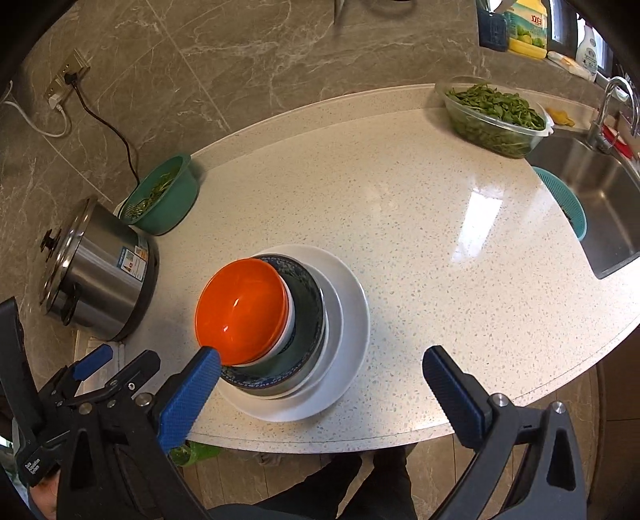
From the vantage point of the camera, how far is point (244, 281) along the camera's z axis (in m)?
0.26

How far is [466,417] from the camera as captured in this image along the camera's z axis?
0.07 meters

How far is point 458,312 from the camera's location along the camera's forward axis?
251 mm

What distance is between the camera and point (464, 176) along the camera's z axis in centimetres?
32.6

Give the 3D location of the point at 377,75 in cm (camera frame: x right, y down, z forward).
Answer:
(11.6, -41.4, 36.5)

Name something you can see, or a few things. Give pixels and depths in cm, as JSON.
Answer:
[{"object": "dark green bowl", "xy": [305, 308], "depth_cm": 24.2}]

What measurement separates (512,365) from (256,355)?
0.28 meters

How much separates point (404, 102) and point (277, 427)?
628 mm

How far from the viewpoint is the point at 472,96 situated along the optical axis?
0.33 m

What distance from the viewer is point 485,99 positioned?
1.002ft

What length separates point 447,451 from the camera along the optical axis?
714 mm

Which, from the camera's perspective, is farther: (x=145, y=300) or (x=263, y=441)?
(x=145, y=300)

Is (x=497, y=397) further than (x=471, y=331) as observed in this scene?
No

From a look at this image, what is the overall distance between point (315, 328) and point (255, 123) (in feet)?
1.52

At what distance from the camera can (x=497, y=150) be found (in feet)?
1.04

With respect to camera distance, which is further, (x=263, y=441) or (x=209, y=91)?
(x=209, y=91)

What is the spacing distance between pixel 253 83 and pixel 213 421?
58.7 centimetres

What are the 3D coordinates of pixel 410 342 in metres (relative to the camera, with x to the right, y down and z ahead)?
(0.100, 0.071, 0.254)
